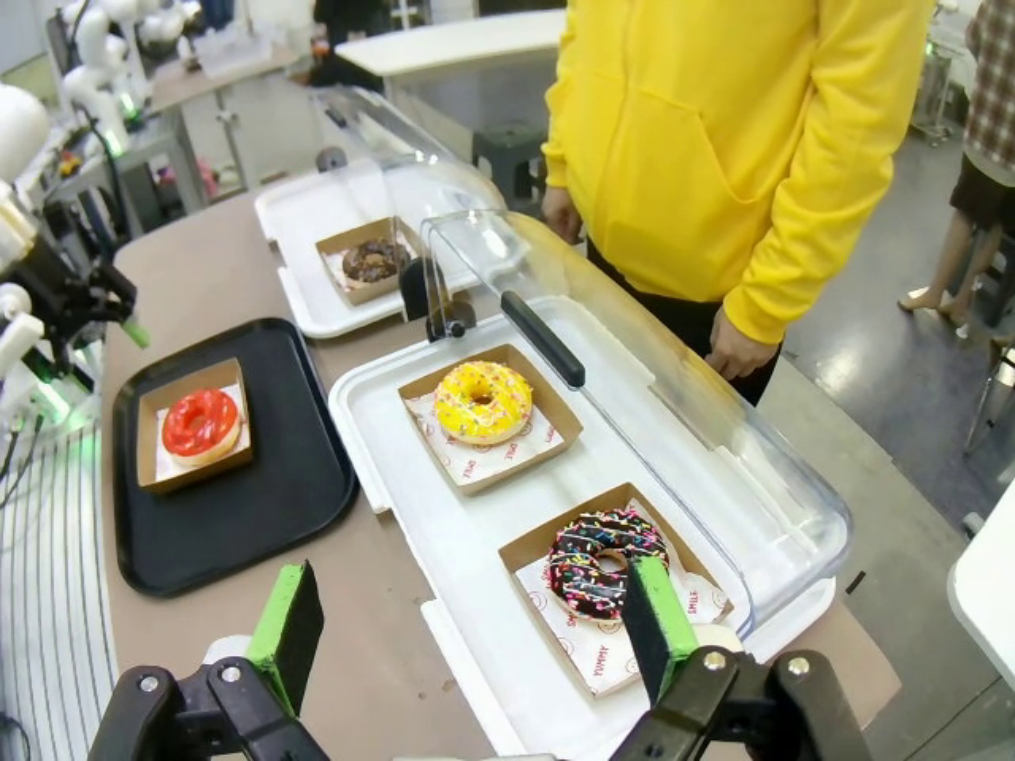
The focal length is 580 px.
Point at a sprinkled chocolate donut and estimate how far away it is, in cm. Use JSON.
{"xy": [371, 262], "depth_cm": 73.6}
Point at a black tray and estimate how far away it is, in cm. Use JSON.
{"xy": [187, 538], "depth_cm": 49.2}
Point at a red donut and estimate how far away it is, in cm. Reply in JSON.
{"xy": [202, 420], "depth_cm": 54.7}
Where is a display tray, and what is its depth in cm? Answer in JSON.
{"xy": [455, 531], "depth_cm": 48.5}
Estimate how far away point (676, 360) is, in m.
0.394
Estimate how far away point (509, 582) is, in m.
0.450
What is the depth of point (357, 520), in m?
0.502
